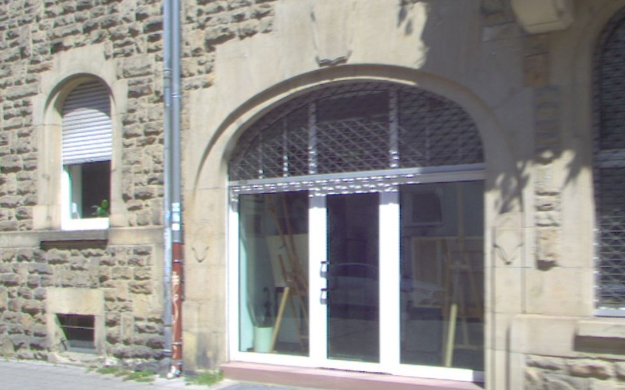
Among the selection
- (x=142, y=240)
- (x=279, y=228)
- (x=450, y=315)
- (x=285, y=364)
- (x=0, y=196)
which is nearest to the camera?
(x=450, y=315)

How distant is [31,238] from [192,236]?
303 cm

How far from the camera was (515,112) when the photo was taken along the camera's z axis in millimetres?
6431

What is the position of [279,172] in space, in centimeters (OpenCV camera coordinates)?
(-45, -29, 1002)

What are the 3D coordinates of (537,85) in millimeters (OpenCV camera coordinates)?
(2091, -975, 6308)

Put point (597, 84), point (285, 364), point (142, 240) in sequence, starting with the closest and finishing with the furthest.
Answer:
point (597, 84) → point (285, 364) → point (142, 240)

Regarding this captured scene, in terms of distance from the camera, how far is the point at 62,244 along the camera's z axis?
993cm

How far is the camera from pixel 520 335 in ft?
20.2

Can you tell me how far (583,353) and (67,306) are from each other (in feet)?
22.8

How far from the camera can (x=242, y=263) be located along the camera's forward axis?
878cm

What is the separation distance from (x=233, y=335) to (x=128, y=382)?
52.3 inches

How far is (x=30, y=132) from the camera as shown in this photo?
1049 centimetres

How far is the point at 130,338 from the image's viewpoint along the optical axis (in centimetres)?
904

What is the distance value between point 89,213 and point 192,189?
3.82 metres

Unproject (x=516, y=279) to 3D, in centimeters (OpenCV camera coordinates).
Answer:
(192, 76, 630)

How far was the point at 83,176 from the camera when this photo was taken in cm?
1079

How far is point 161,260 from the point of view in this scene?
29.1ft

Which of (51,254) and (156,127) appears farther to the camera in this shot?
(51,254)

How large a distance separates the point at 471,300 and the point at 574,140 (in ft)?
7.26

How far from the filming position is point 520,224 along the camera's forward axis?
20.7ft

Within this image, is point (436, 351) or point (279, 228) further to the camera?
point (279, 228)

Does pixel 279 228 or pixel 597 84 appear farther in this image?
pixel 279 228

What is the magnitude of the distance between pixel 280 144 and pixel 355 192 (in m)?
1.11
